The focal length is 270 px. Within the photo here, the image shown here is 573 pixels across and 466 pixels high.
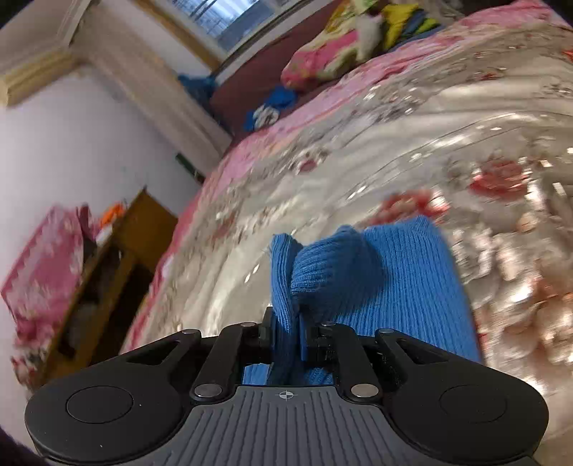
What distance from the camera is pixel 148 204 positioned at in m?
1.31

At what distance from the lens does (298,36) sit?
138.1 cm

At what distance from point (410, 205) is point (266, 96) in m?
1.81

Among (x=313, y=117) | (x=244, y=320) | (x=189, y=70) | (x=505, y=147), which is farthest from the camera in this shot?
(x=189, y=70)

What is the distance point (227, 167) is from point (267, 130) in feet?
0.75

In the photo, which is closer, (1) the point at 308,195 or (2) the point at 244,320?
(2) the point at 244,320

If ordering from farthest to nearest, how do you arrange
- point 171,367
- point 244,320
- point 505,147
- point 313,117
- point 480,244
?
point 313,117, point 244,320, point 505,147, point 480,244, point 171,367

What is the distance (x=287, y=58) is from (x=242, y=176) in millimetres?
1251

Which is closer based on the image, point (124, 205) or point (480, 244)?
point (480, 244)

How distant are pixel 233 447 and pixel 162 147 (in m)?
2.49

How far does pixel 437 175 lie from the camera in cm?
28.2

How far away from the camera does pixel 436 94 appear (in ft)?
1.19

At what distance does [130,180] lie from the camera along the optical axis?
1.77 meters

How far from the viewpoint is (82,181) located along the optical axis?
143.7 cm

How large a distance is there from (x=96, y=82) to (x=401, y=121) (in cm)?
258.1

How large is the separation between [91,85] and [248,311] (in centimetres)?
255.9

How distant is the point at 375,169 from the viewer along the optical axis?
37.3 cm

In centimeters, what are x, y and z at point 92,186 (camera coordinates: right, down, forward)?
(-138.3, -43.3, 149.9)

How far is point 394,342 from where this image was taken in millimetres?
77

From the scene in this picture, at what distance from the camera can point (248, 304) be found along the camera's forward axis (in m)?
0.37

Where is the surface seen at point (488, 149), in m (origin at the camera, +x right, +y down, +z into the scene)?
(0.246, -0.121, 0.242)

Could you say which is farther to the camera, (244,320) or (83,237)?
(83,237)

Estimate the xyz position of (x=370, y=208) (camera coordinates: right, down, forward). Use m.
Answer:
(0.107, -0.052, 0.333)
